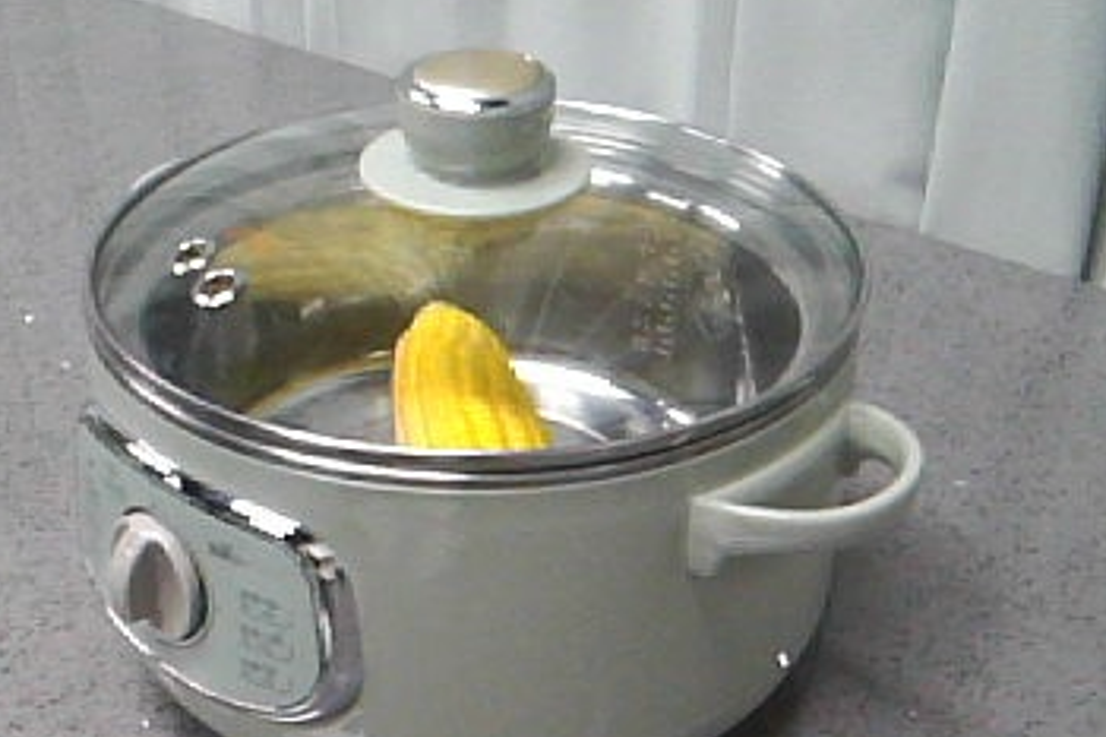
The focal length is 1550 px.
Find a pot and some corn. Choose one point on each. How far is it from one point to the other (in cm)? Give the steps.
Pot: pixel (425, 624), depth ≈ 41.5 cm
Corn: pixel (459, 396), depth ≈ 50.6 cm
Offset across the image ≈ 7.4 cm
Depth offset = 50.6 − 41.5 = 9.1 cm
Distance = √(offset across the image² + depth offset²) = √(7.4² + 9.1²) = 11.7 cm
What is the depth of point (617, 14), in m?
0.856
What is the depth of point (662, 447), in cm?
39.7
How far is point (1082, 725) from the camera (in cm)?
51.2
